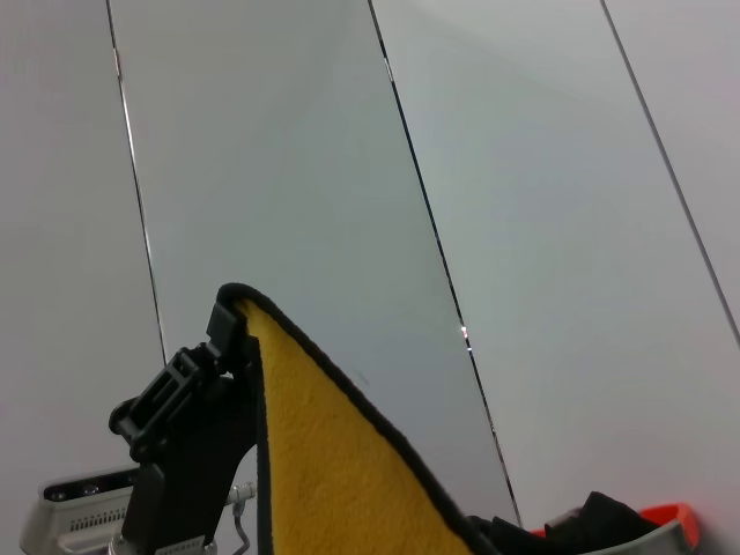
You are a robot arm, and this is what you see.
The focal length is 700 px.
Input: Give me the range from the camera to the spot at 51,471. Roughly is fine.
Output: 722 mm.
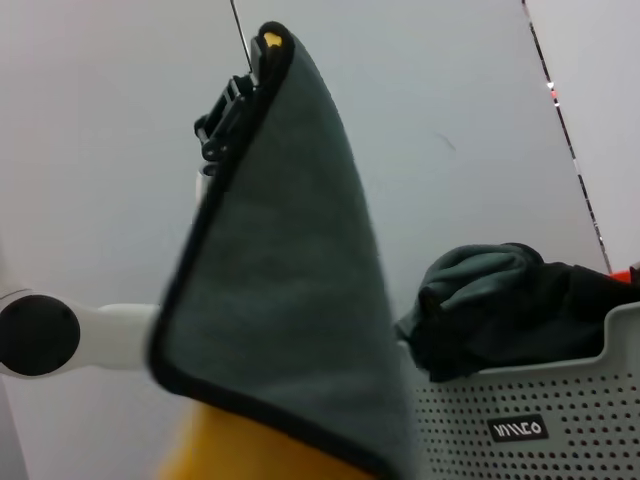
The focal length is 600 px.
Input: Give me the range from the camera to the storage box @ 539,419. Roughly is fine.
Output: 489 mm.
